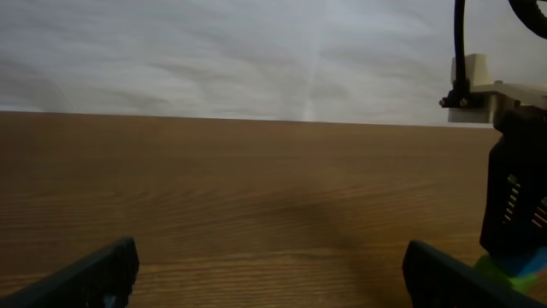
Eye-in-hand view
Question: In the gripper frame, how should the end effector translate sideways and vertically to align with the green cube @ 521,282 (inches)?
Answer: Right 7.5 inches; down 4.2 inches

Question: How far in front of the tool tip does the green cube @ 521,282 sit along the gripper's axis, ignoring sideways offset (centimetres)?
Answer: 7.9 centimetres

